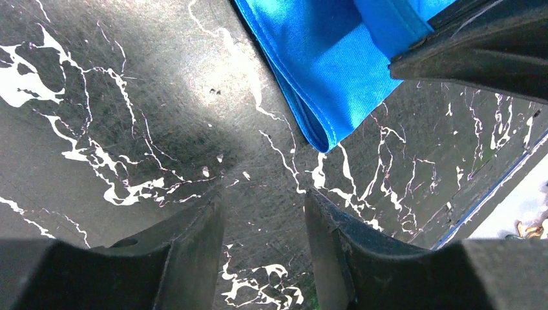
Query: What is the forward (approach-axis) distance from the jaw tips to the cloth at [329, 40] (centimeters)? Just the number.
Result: 8.3
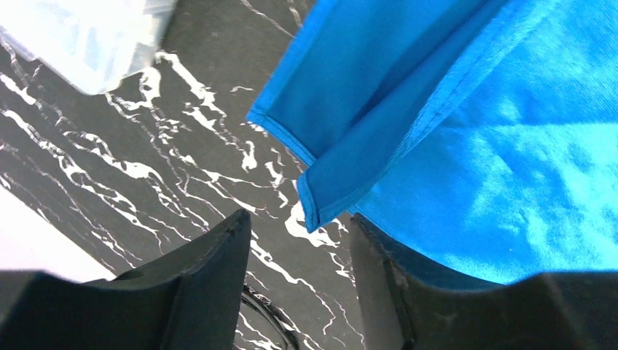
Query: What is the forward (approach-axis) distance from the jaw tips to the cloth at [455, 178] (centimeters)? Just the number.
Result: 2.3
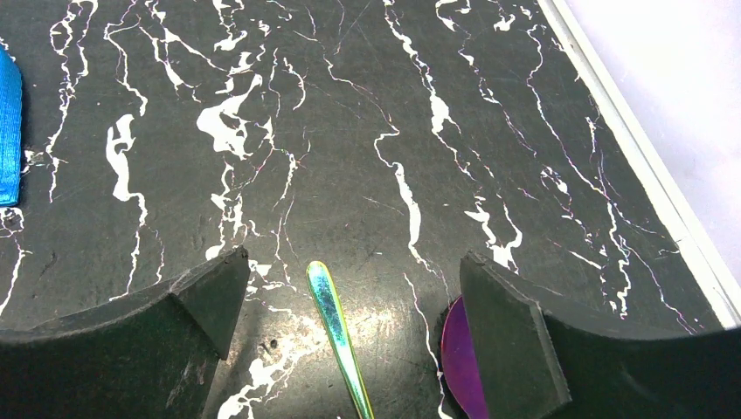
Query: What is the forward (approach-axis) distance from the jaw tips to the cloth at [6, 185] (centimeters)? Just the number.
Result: 4.2
